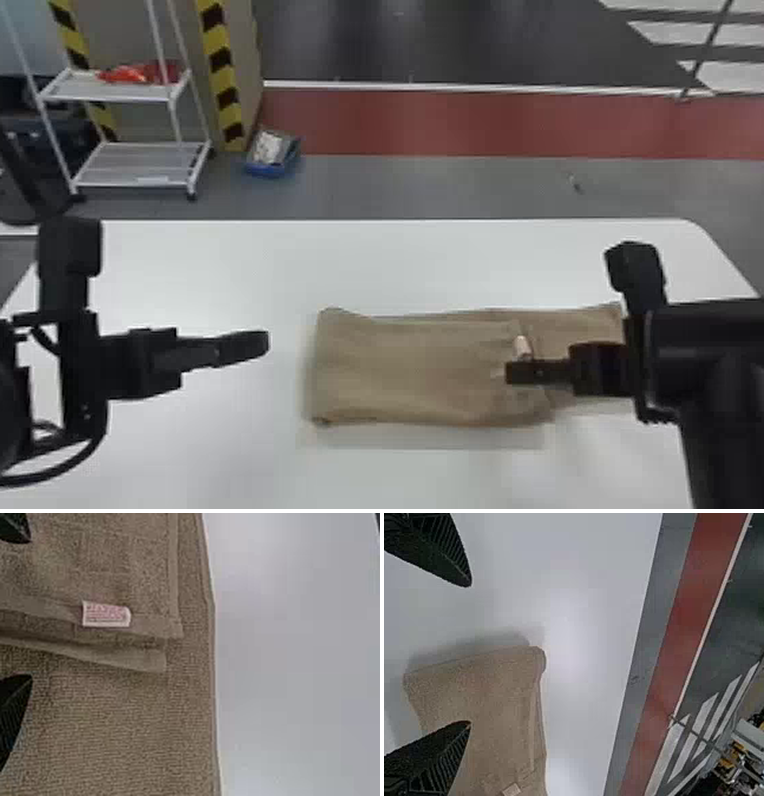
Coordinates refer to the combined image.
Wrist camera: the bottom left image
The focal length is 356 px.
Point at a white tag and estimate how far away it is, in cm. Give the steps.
Location: (106, 614)
Edge pixels: (84, 613), (131, 618)
Size in pixels = sqrt((131 - 84)**2 + (618 - 613)**2) = 47 px
True size ~ 2.9 cm
Depth = focal length * true size / size in pixels = 356 * 2.9 / 47 = 22.0 cm
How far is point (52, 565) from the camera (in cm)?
21.6
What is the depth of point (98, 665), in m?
0.22
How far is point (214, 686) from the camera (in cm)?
24.4
